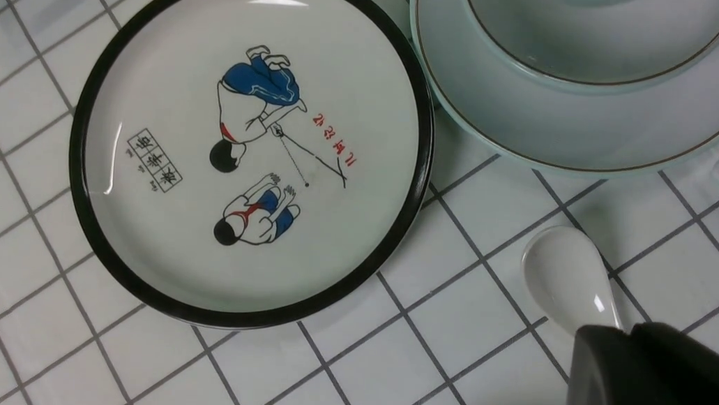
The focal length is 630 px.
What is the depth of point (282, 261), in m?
0.318
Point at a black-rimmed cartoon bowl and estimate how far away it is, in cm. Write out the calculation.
Pixel: (250, 144)
Edge pixels: (70, 146), (432, 146)
Span in the image = 432 - 70 = 362 px
Physical span ≈ 18.6 cm
Depth = focal length × physical span / span in the image = 630 × 18.6 / 362 = 32.4 cm
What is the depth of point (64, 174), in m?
0.348
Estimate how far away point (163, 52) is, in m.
0.340
